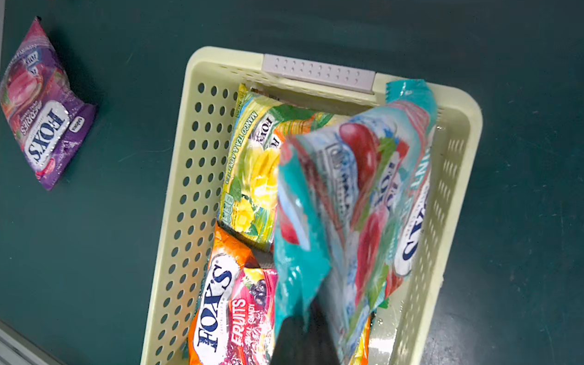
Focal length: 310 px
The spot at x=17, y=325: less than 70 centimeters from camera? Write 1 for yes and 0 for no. 1
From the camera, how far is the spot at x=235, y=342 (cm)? about 28.3 centimeters
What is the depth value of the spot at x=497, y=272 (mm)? about 253 millimeters
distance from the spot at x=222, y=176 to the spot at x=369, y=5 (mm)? about 201 millimeters
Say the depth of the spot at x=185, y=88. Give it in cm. about 24.2 centimeters
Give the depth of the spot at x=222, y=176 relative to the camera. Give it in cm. about 30.6 centimeters
